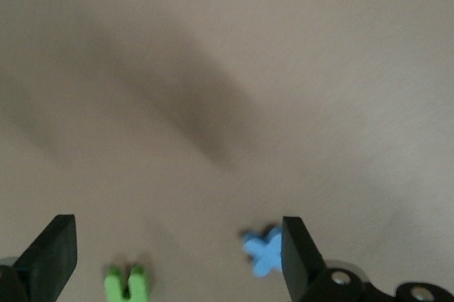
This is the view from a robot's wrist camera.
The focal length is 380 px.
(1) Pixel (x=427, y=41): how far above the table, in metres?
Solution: 0.000 m.
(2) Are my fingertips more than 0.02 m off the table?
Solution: Yes.
